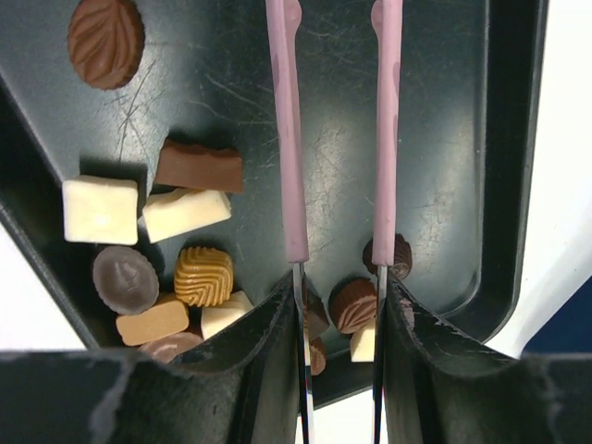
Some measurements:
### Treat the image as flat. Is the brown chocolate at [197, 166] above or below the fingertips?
Above

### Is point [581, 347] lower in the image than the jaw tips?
Yes

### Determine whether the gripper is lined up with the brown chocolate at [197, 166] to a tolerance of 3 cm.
No

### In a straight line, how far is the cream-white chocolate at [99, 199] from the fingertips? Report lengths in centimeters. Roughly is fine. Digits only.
10

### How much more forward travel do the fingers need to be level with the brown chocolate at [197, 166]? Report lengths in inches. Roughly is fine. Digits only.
2

